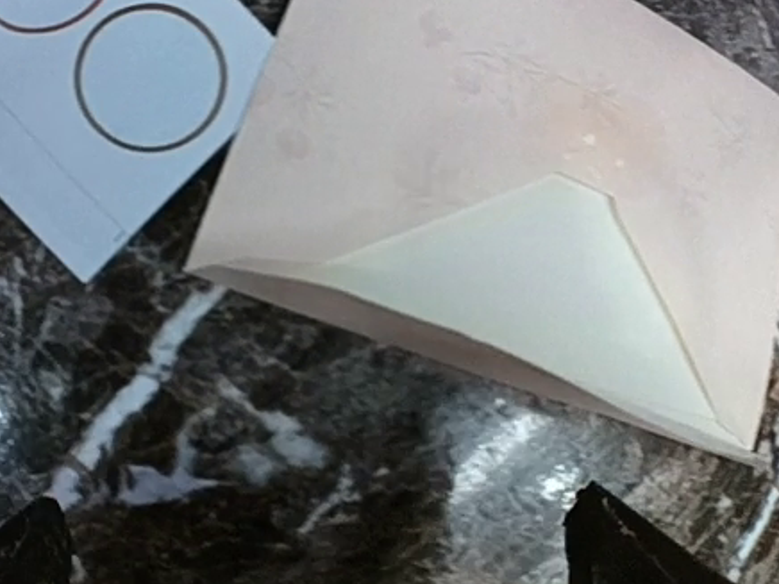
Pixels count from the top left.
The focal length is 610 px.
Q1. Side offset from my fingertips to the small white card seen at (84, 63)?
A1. Left 0.050 meters

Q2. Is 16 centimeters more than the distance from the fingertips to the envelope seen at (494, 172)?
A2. Yes

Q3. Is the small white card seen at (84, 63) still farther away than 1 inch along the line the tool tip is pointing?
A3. Yes

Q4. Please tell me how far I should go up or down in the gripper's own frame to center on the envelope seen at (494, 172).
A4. Up 0.039 meters

